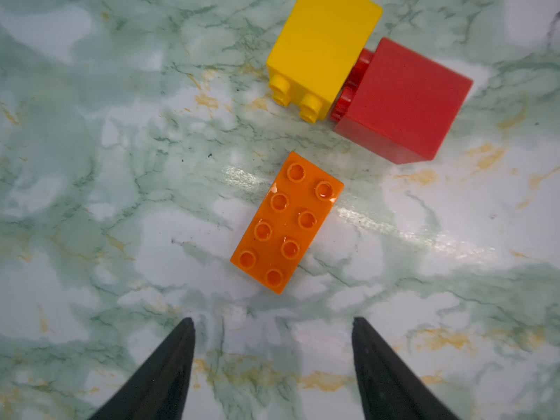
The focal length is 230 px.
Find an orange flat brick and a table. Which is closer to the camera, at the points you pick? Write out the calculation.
Orange flat brick: at (286, 221), depth ≈ 12.3 cm
Table: at (67, 182), depth ≈ 14.3 cm
Comparison: 12.3 < 14.3
Closer to the camera: orange flat brick
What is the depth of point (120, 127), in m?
0.14
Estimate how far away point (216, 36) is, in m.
0.13
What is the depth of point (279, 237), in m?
0.12
